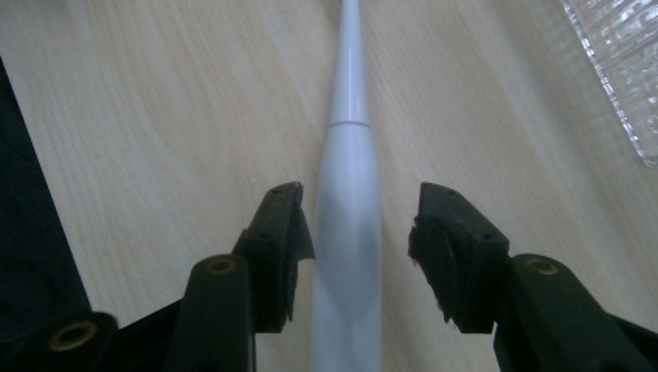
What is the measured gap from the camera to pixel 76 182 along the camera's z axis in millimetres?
141

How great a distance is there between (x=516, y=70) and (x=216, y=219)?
143 mm

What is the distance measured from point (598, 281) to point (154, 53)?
21.0 cm

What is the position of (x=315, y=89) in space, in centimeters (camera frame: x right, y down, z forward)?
(-0.5, -4.2, 14.5)

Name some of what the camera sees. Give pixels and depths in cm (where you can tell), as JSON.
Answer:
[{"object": "clear box", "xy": [621, 70]}, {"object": "toothbrush", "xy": [349, 210], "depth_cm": 11.9}]

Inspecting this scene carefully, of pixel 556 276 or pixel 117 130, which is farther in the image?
pixel 117 130

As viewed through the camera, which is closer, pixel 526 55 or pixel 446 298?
pixel 446 298

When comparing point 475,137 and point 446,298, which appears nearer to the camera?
point 446,298

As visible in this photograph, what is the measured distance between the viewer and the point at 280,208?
0.08 metres

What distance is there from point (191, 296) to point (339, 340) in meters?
0.07

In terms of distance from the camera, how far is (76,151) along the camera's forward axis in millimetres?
142

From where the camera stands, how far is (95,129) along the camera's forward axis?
14.3cm

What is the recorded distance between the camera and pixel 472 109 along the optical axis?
0.14 m

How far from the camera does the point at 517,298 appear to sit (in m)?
0.06

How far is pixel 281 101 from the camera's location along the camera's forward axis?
0.14 metres

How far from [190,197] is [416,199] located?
0.09 m

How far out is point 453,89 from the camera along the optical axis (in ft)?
0.47

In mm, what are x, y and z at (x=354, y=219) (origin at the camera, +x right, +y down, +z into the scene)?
(9, 12, 120)
